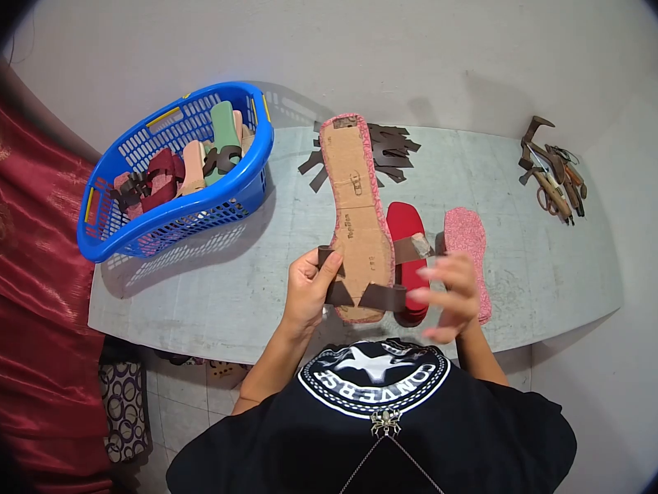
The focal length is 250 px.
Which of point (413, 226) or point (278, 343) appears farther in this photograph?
point (413, 226)

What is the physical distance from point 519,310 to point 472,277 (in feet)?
1.449

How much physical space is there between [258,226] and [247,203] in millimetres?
68

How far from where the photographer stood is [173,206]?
41.0 cm

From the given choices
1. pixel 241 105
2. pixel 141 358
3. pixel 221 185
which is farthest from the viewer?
pixel 141 358

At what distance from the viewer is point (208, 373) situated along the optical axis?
1159 mm

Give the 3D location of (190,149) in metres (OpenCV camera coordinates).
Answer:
(-0.377, -0.260, 0.571)

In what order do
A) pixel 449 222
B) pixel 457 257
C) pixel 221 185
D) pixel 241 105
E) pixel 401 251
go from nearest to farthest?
1. pixel 457 257
2. pixel 401 251
3. pixel 221 185
4. pixel 449 222
5. pixel 241 105

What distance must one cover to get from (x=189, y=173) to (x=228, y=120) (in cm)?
16.7

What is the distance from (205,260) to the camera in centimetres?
60.6

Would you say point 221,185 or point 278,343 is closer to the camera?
point 278,343

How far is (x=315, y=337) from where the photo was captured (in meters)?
0.522

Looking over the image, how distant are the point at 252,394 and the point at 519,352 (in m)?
1.429

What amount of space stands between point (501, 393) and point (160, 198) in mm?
743

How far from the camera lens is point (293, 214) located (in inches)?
24.63

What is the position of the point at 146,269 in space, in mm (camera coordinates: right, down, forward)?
(-530, 66, 594)

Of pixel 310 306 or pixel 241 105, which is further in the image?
pixel 241 105

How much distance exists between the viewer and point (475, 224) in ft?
1.618

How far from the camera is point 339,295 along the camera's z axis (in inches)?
11.82

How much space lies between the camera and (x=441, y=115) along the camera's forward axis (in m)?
0.647

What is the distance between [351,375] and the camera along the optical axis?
242mm

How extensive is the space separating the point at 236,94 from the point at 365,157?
1.619 ft

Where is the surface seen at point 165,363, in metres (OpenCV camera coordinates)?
(-1.005, 0.703, 1.185)
